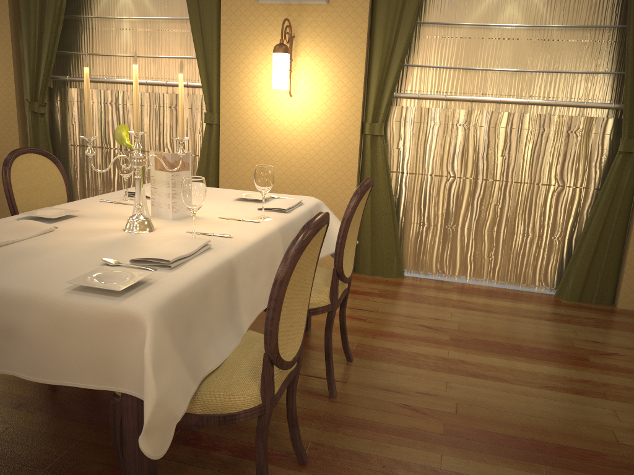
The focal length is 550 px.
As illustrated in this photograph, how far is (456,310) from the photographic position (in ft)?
11.6

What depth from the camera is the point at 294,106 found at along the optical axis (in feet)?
13.1

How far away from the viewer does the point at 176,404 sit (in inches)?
52.2

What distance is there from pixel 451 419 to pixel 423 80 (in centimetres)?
252

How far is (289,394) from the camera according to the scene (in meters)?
1.86

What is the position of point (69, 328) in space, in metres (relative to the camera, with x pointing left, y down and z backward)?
(0.63, 0.23, -1.39)

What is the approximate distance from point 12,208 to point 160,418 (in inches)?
73.1

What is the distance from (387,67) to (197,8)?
1481 mm

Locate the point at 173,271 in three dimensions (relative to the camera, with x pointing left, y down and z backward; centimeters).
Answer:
(42, 10, -161)

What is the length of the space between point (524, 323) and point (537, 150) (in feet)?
4.07

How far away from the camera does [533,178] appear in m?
3.86

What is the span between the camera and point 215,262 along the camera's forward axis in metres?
1.74

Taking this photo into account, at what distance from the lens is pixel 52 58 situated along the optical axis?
4466 millimetres

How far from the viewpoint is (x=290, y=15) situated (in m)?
3.85

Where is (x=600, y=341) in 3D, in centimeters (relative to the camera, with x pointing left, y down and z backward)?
(-164, 60, -318)

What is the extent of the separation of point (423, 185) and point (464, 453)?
2.34m

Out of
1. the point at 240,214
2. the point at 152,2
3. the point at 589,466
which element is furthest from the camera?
the point at 152,2

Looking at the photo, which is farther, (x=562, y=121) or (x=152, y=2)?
(x=152, y=2)

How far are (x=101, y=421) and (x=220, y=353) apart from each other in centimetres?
84

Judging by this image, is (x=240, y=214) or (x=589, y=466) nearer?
(x=589, y=466)

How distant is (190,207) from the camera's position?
74.8 inches

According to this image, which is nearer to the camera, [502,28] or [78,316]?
[78,316]

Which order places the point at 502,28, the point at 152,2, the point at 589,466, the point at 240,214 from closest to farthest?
the point at 589,466 < the point at 240,214 < the point at 502,28 < the point at 152,2
